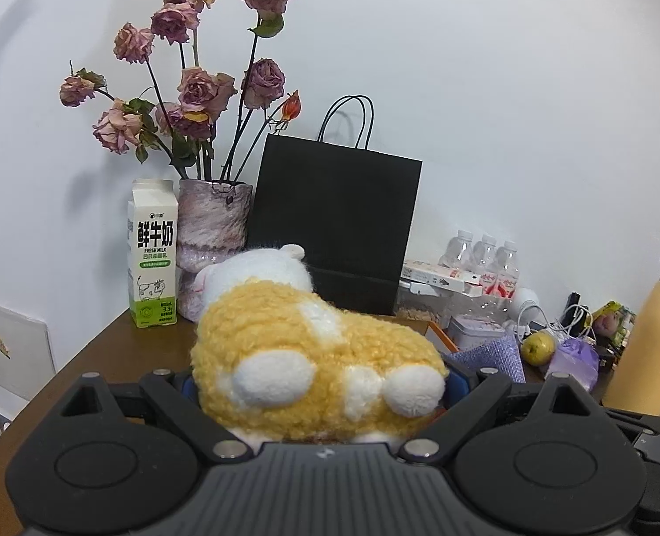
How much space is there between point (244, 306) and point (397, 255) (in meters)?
0.44

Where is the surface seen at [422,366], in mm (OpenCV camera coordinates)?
(27, 29, 91)

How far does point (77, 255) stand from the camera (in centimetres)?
57.7

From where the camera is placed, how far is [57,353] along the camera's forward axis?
627mm

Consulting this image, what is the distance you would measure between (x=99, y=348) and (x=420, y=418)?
1.504 feet

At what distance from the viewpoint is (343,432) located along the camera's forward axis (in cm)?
8.4

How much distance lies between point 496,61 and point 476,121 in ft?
0.56

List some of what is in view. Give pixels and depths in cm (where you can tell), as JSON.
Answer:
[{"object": "milk carton", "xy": [153, 261], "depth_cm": 44.6}, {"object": "yellow flask", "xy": [649, 345]}]

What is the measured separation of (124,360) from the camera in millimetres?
364

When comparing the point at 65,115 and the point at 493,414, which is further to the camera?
the point at 65,115

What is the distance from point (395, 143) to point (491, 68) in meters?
0.30

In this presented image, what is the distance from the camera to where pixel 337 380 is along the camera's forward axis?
0.278 ft

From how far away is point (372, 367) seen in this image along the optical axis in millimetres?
89

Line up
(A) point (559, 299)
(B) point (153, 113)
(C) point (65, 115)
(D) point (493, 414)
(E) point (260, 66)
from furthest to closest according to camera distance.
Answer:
1. (A) point (559, 299)
2. (C) point (65, 115)
3. (B) point (153, 113)
4. (E) point (260, 66)
5. (D) point (493, 414)

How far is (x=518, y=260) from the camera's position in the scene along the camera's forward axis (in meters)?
0.67

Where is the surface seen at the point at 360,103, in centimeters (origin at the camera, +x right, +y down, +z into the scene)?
(5.8, -31.1, 56.3)

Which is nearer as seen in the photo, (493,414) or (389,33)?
(493,414)

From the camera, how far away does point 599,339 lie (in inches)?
25.47
